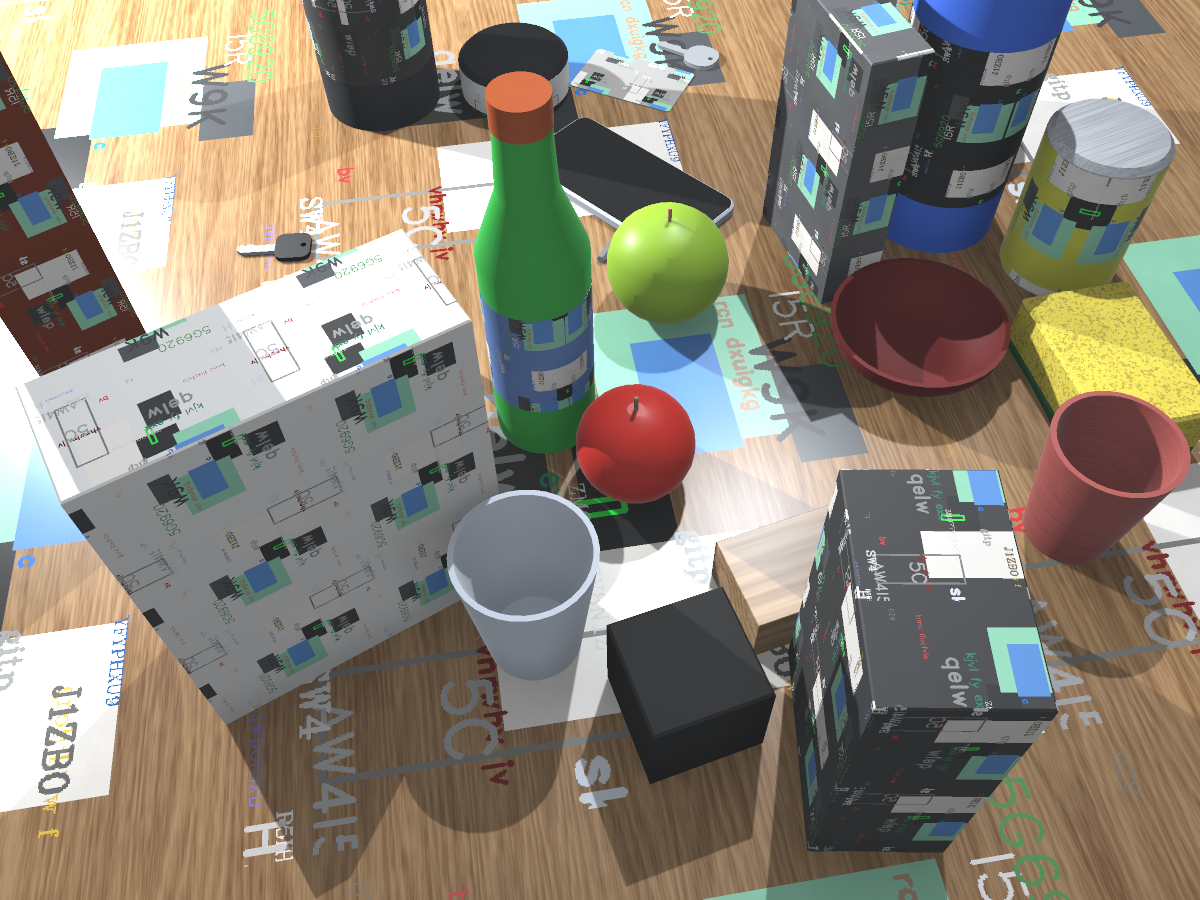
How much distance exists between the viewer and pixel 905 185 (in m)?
0.714

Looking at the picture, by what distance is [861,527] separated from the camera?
1.371ft

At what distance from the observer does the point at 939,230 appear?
28.68 inches

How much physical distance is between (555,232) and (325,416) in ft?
0.522

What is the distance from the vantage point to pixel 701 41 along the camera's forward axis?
89.7cm

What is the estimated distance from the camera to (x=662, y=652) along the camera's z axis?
50.4 cm

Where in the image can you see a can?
(512, 56)

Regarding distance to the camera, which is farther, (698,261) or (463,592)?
(698,261)

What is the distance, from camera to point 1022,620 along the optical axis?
39.3 centimetres

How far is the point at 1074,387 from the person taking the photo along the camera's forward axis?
62.5 cm

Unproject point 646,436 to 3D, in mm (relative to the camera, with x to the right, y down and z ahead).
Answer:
(25, -7, 581)

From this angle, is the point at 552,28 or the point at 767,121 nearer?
the point at 767,121

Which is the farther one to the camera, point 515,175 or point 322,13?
point 322,13

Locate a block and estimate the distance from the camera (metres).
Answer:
[688,684], 0.495 metres

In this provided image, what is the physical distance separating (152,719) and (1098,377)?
551 mm

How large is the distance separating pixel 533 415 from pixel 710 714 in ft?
0.692

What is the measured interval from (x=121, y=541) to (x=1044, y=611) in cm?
45.6

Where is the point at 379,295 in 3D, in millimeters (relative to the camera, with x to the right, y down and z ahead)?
(-91, -63, 445)

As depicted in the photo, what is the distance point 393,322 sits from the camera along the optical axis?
17.16 inches
